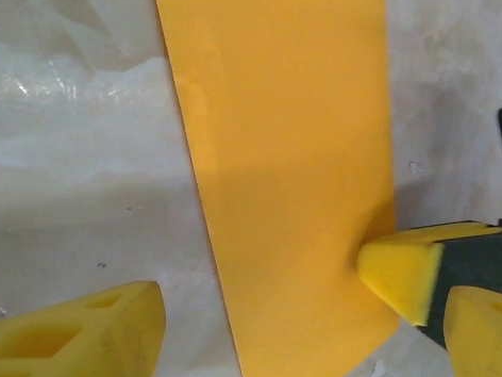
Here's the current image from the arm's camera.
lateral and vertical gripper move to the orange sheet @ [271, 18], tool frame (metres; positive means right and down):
(-0.012, -0.049)
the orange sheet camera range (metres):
0.149
